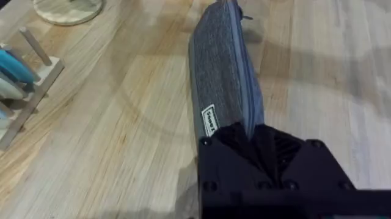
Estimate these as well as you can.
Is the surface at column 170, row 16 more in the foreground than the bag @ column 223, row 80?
nope

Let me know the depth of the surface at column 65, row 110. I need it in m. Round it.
0.27

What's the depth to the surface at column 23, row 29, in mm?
237

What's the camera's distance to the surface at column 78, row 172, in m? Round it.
0.24

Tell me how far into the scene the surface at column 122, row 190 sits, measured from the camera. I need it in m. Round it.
0.24

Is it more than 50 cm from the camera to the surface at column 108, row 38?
nope

